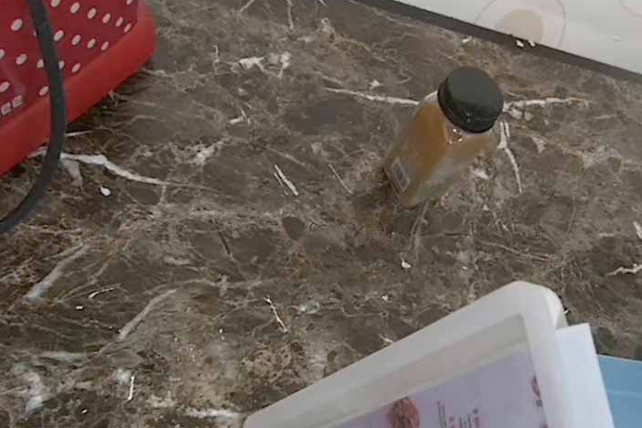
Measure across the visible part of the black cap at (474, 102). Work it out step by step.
Physical size ~ 4.2 cm
Edge pixels: (447, 75), (495, 123)
Apparent size = sqrt((495 - 447)**2 + (123 - 75)**2) = 68 px
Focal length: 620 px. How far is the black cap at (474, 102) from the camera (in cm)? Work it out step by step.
Distance from the camera = focal length * physical size / apparent size = 620 * 4.2 / 68 = 38.3 cm
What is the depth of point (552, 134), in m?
0.575
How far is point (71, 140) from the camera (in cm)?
39.5
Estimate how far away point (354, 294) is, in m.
0.423
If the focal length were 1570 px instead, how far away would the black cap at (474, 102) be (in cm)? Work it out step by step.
Distance from the camera = focal length * physical size / apparent size = 1570 * 4.2 / 68 = 97.0 cm
